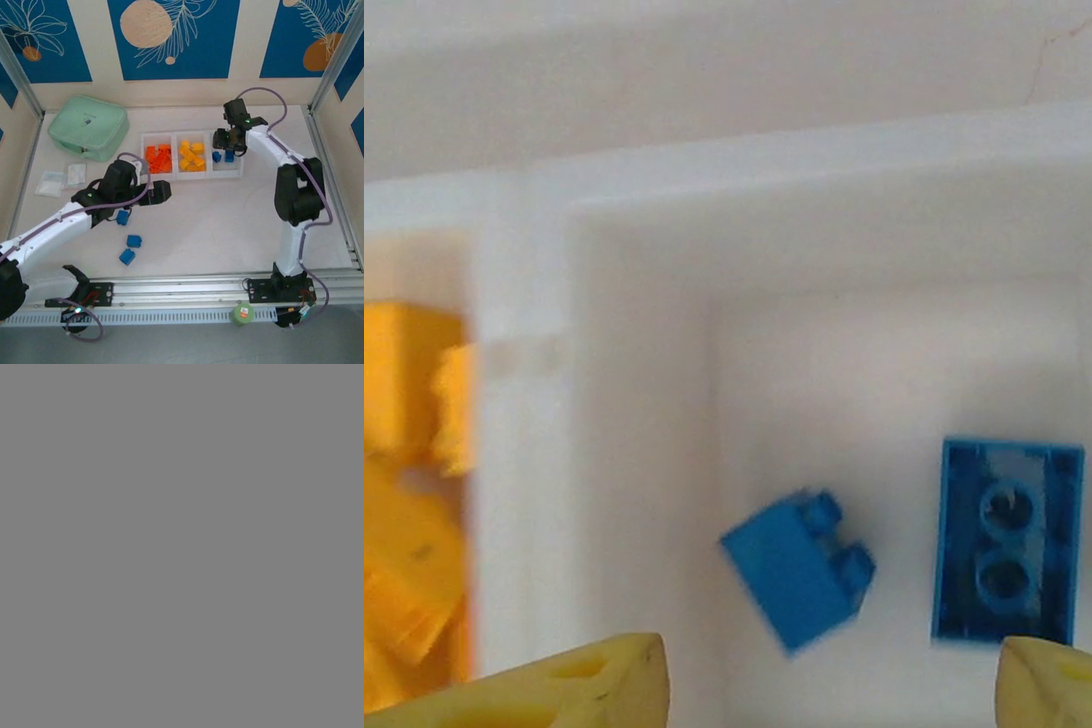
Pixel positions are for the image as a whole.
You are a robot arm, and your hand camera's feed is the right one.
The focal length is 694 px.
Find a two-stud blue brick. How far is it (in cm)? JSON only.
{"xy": [797, 575], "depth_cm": 15.3}
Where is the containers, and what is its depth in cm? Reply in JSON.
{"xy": [880, 168], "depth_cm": 11.3}
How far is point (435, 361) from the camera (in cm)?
17.6
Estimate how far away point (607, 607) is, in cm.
12.5
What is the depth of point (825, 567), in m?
0.15
